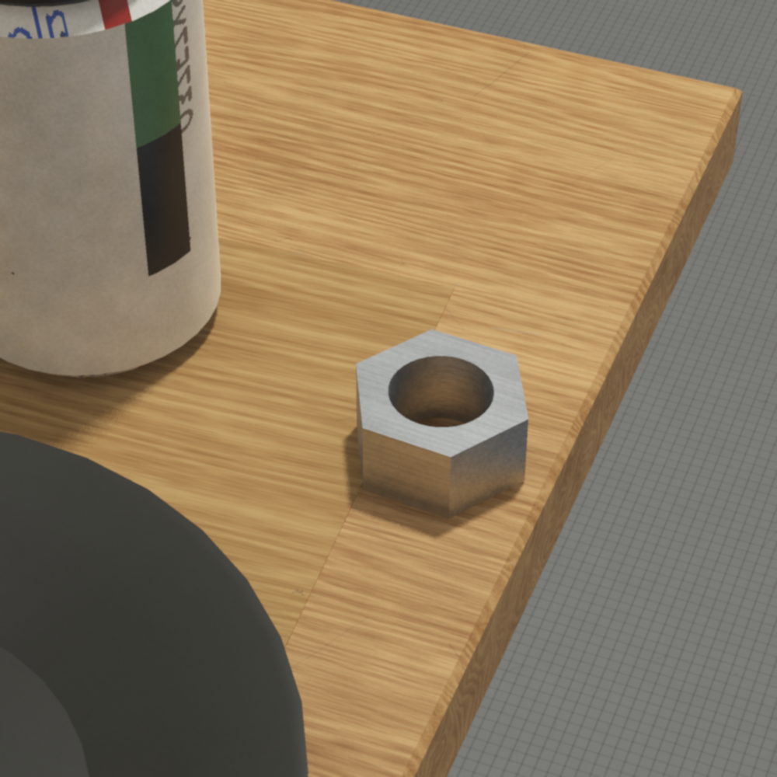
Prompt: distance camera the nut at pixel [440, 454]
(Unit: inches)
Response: about 19.2 in

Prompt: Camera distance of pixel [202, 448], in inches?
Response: about 20.4 in

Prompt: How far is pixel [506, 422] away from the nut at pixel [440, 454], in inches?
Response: about 0.7 in

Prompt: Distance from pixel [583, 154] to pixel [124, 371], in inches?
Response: about 6.1 in

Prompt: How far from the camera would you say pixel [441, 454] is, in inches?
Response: about 19.2 in

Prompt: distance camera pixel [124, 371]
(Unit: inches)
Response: about 21.1 in

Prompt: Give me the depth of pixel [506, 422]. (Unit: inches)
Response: about 19.5 in

